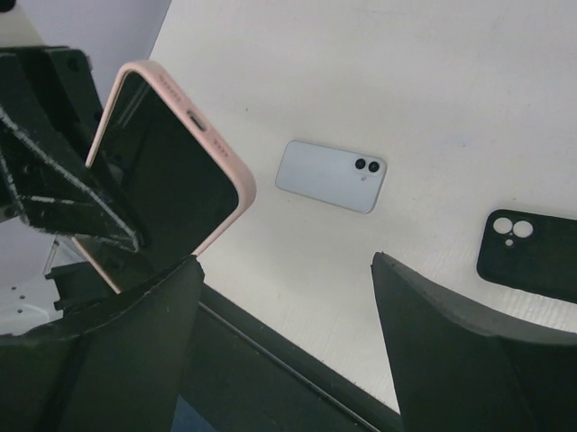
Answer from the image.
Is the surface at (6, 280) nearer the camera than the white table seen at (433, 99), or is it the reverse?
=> The white table seen at (433, 99) is the nearer one.
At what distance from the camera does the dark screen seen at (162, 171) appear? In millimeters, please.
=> It's about 170mm away.
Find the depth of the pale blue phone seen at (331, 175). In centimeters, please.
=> The camera is 45.6cm from the pale blue phone seen at (331, 175).
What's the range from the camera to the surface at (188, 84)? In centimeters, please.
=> It's about 62.1cm away.
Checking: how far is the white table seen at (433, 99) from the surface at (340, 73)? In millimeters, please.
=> About 133mm, straight-line.
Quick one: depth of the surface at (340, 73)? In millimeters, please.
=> The surface at (340, 73) sits about 478mm away.
